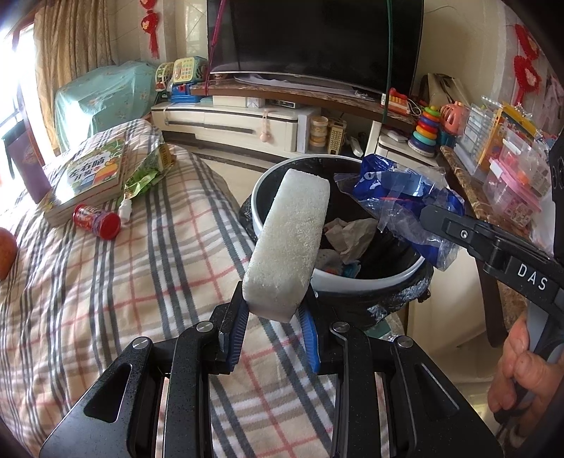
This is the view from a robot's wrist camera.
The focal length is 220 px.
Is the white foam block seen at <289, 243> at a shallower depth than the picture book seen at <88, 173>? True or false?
True
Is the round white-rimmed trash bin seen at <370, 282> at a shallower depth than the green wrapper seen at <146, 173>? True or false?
True
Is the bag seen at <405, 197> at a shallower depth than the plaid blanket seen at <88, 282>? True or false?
True
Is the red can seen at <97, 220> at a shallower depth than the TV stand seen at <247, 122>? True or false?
True
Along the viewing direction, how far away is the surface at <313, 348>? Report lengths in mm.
72 millimeters
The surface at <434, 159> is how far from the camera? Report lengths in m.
0.769 meters
